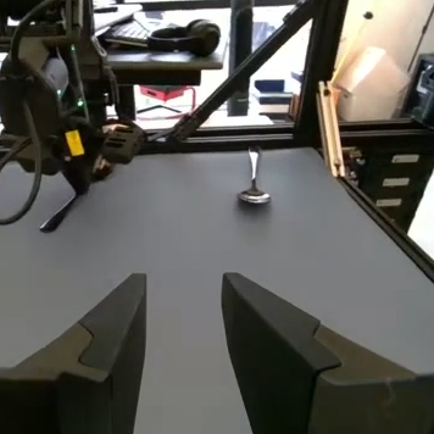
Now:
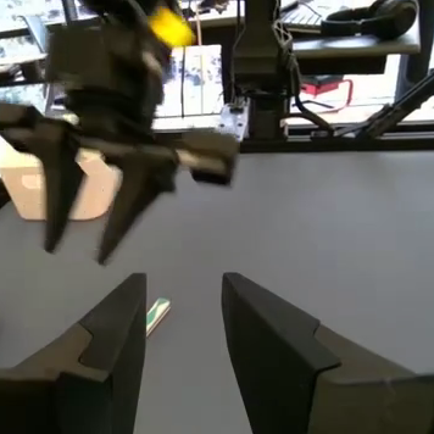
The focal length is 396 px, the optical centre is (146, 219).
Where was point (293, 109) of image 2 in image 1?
[113, 116]
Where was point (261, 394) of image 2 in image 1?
on the gripper
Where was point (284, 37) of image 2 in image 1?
[101, 49]
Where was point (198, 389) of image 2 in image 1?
hidden
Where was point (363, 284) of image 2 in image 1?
[155, 267]
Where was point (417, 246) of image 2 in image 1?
[200, 231]
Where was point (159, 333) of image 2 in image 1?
out of view
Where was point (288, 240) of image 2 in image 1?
[100, 235]
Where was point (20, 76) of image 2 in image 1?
out of view
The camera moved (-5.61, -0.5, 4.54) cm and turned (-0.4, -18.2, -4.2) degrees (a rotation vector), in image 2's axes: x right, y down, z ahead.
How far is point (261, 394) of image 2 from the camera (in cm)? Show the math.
In image 1: it moves with the camera, so can't triangulate
Depth ≈ 7.8 cm
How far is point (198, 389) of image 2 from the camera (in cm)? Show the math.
In image 1: hidden, so can't triangulate
Depth ≈ 27.9 cm
